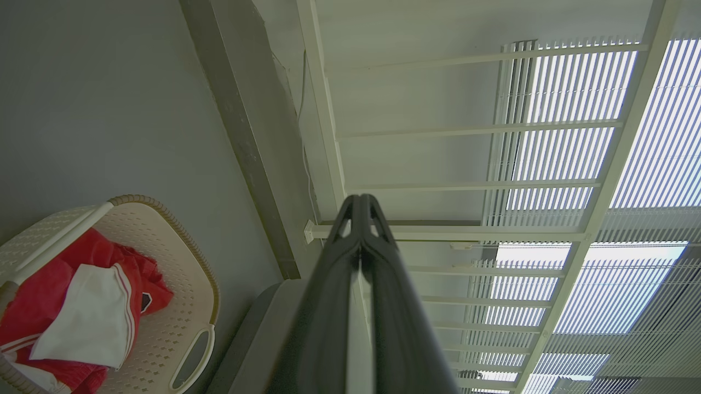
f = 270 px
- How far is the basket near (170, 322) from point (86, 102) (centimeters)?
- 38.6cm.
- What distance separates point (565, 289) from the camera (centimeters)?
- 101.8cm.
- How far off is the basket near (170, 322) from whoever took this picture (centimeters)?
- 45.5cm.
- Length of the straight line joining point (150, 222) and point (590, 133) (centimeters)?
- 111.0cm.
